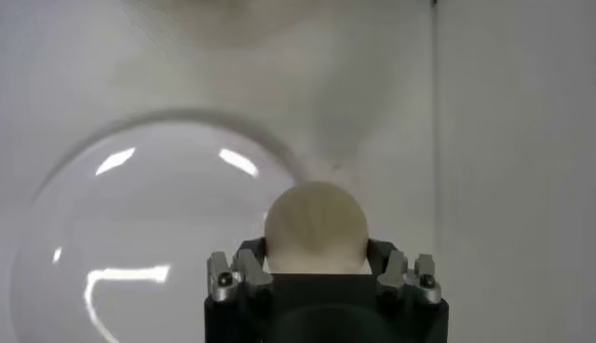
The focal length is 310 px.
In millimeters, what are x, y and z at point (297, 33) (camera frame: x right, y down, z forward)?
(-5, -175, 381)

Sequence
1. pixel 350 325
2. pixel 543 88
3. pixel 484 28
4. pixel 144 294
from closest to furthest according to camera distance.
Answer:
pixel 350 325 < pixel 543 88 < pixel 144 294 < pixel 484 28

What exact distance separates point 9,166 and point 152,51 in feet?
0.62

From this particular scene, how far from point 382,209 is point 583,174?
19.7cm

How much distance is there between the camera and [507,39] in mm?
332

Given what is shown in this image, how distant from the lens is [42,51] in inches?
12.81

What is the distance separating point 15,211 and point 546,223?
524mm

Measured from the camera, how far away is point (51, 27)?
32.8cm

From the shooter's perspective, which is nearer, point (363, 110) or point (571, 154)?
point (571, 154)

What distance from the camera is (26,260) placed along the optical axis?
0.29 m

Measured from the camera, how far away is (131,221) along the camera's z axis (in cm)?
32.8

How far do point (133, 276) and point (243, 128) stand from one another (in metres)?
0.20

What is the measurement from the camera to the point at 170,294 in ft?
1.09

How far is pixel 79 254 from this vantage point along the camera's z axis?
12.34 inches

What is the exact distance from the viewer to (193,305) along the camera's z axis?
1.105 feet

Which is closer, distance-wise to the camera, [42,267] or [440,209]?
[42,267]

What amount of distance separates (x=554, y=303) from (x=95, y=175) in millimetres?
456

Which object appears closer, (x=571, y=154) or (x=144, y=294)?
(x=571, y=154)

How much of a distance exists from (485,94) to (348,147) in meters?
0.17

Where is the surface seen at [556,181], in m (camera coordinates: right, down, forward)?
(0.230, 0.008, 0.273)

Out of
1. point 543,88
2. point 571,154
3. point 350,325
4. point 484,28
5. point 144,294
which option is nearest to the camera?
point 350,325

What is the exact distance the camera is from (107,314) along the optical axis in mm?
319

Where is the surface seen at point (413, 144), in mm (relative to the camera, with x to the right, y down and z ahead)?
(148, -38, 405)
